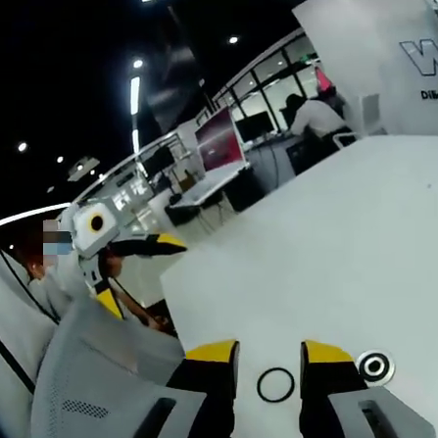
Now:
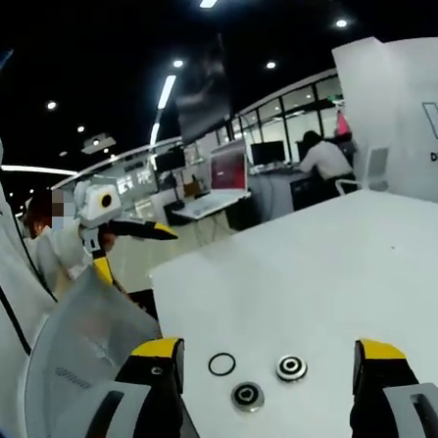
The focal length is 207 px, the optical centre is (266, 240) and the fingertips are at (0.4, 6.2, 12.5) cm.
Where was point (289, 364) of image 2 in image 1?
[372, 365]
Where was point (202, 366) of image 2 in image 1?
[249, 392]
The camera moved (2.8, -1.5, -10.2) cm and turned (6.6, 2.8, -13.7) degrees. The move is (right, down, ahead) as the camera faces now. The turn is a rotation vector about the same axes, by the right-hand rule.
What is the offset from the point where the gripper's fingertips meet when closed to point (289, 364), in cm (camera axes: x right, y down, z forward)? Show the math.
Same point in image 1: (372, 365)
Lens distortion: too large to triangulate
Depth ≈ 24.2 cm
Right of the camera ≈ 3.0 cm
Down from the camera ≈ 16.6 cm
Offset = (right, down, depth) − fingertips = (3.0, 16.6, 24.2) − (0.4, 6.2, 12.5) = (2.6, 10.4, 11.7) cm
Would closing now pinch that exact spot? no
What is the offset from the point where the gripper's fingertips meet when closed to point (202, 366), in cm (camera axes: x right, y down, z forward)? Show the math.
Same point in image 1: (249, 392)
Lens distortion: significant, but it mostly cancels in the depth
Without the rotation = (249, 392) rotated by (-6.6, -2.8, 13.7) degrees = (194, 423)
Parallax in y = 423 − 366 = 57 px
Pixels from centre = 423 − 240 = 183 px
Depth = (focal length × move down − pixels from centre × move ahead) ÷ parallax = (207 × (-1.5) − 183 × (-10.2)) ÷ 57 = (-310.5 − (-1866.6)) ÷ 57 = 1556.1 ÷ 57 = 27.3 cm
Right of the camera ≈ -10.3 cm
Down from the camera ≈ 20.1 cm
Offset = (right, down, depth) − fingertips = (-10.3, 20.1, 27.3) − (0.4, 6.2, 12.5) = (-10.7, 13.9, 14.8) cm
Would closing now pinch that exact spot? no
